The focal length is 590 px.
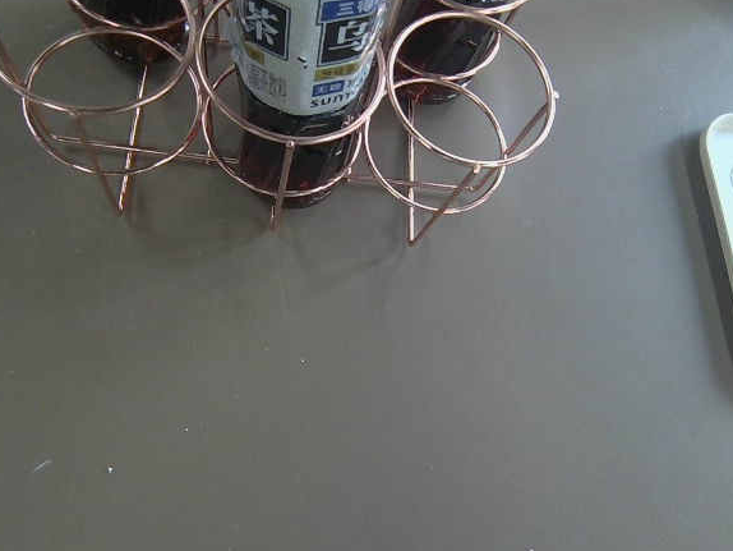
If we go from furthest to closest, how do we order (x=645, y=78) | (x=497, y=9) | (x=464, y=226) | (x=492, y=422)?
(x=645, y=78)
(x=464, y=226)
(x=492, y=422)
(x=497, y=9)

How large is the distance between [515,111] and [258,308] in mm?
236

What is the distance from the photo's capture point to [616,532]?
1.192 feet

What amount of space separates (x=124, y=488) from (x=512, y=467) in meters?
0.222

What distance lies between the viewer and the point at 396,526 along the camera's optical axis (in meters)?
0.336

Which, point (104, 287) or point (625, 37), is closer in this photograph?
point (104, 287)

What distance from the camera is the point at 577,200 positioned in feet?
1.394

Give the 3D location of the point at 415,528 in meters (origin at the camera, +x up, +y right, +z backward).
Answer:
(-0.145, 0.028, -0.338)

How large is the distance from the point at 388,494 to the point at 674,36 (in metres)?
0.432

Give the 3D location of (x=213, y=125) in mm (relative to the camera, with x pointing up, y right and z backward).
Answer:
(94, -96, -378)

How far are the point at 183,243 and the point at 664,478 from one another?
1.109 ft

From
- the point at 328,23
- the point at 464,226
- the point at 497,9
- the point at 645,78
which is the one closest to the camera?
the point at 328,23

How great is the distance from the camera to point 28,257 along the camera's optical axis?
33.2cm

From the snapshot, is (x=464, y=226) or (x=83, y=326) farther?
(x=464, y=226)

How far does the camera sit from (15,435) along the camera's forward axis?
30.7 cm

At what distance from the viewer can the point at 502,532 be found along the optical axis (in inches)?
13.71

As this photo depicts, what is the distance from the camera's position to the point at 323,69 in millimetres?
244

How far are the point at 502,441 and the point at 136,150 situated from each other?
11.18 inches

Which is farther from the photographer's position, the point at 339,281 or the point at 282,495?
the point at 339,281

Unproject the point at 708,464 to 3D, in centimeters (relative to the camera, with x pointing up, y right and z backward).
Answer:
(-12.6, 22.7, -39.0)

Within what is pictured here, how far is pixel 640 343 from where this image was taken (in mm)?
404

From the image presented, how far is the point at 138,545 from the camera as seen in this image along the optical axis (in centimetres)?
30.6

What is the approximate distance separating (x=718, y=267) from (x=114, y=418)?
1.378 feet
